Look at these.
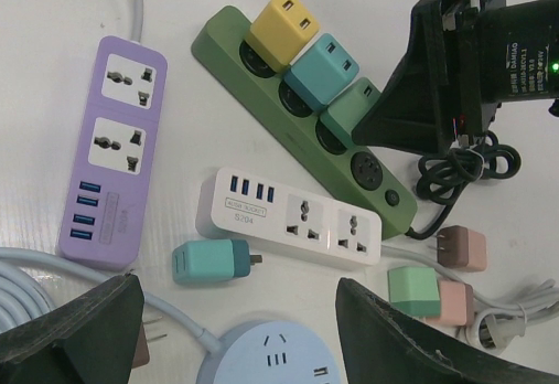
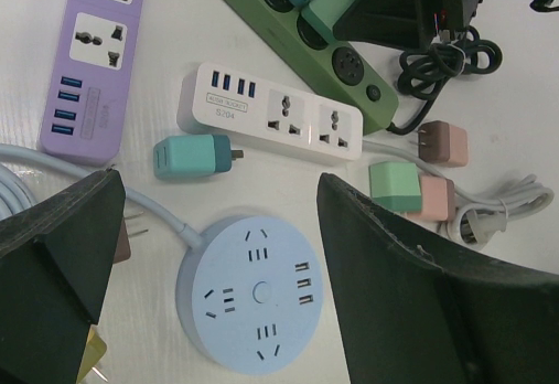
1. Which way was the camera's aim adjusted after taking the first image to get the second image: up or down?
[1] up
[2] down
2
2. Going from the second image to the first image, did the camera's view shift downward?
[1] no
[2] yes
1
